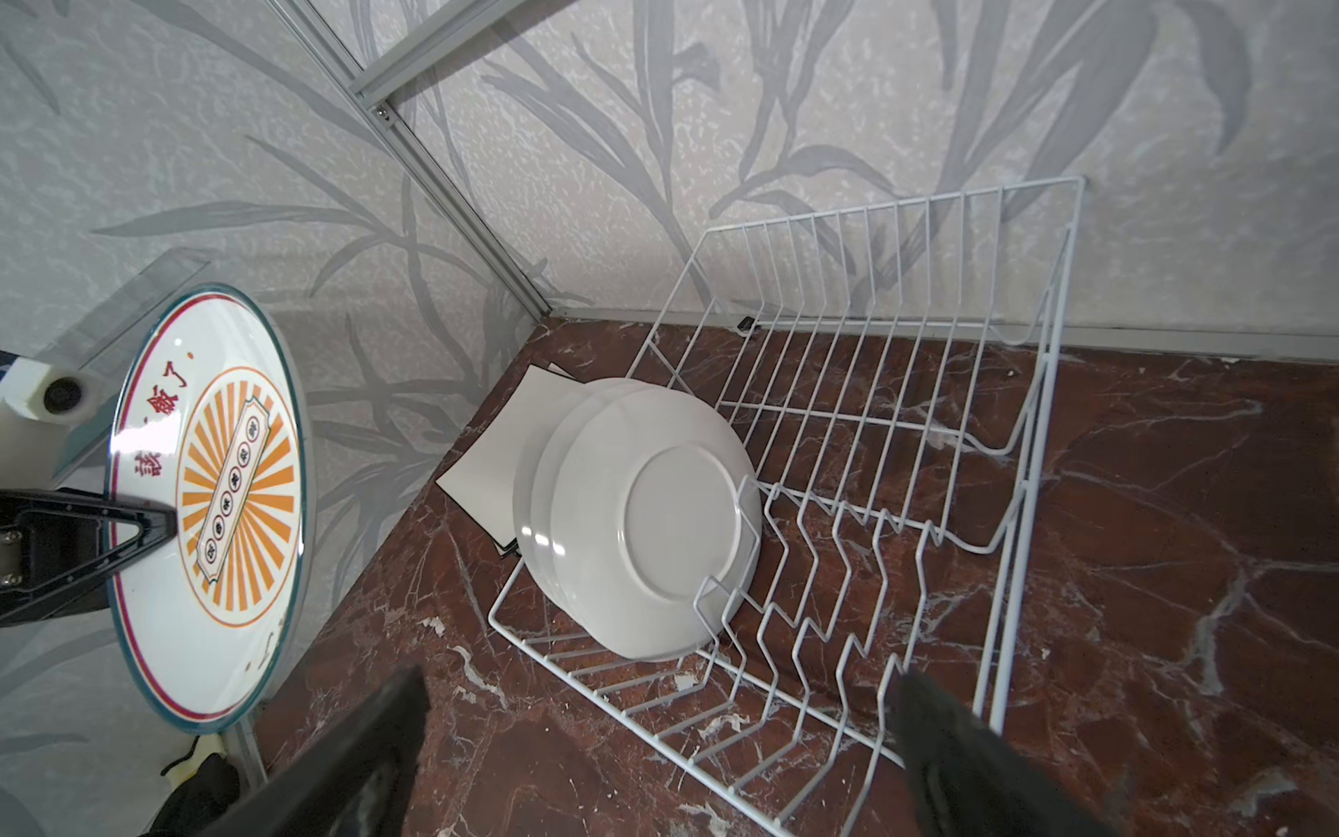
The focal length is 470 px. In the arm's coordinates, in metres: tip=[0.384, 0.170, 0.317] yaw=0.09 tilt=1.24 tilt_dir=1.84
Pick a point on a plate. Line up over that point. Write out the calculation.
Plate: at (653, 521)
Spot straight below the gripper: (874, 810)
Offset right in the picture ≈ -0.091 m
Offset up in the picture ≈ 0.156 m
Picture right, in the arm's axes = (cos(yaw), sin(yaw)) = (cos(0.09), sin(0.09)) = (0.996, 0.090)
Picture up, in the arm's axes = (-sin(yaw), cos(yaw)) = (-0.090, 0.996)
Move = offset right × picture right + offset up × picture up = -0.091 × (0.996, 0.090) + 0.156 × (-0.090, 0.996) = (-0.105, 0.147) m
New position = tip + move = (0.384, 0.170) + (-0.105, 0.147) = (0.279, 0.317) m
Length of the move = √((-0.105)² + 0.147²) = 0.181 m
Lined up to begin with (within 0.02 m)? 0.181 ≥ 0.02, so no
